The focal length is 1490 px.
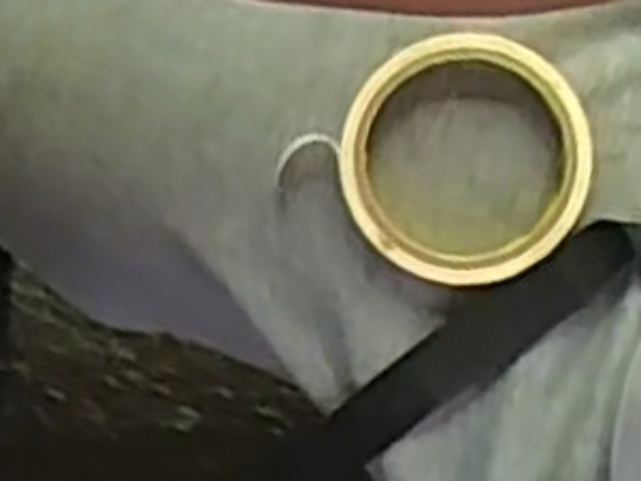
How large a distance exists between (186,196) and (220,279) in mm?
38

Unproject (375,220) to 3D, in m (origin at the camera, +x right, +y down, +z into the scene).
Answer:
(0.021, -0.008, 0.568)

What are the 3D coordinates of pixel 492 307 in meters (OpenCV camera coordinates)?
(0.066, 0.026, 0.573)

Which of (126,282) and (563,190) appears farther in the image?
(126,282)

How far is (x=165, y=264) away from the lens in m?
0.626

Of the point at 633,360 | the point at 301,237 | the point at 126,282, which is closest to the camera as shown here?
the point at 633,360

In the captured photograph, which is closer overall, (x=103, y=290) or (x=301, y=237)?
(x=301, y=237)

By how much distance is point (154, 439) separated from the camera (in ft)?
2.937

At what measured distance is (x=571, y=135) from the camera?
1.834 ft

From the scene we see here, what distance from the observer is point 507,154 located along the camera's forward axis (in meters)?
0.580

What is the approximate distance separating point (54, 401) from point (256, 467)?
129 mm

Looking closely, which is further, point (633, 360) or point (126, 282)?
point (126, 282)

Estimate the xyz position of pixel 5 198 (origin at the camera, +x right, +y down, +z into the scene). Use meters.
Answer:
(-0.132, -0.017, 0.624)

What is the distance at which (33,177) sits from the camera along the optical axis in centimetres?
60.3

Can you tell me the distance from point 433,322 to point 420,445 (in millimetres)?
48

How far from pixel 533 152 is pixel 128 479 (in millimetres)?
406

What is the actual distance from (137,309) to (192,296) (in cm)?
4.7

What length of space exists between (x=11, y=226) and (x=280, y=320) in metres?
0.131

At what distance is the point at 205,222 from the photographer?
0.606 m

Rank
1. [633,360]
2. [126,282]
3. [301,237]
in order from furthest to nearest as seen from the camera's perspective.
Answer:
[126,282] > [301,237] > [633,360]

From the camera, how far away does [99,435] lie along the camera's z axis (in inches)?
35.24

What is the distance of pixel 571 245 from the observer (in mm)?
562

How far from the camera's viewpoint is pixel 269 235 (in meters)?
0.597
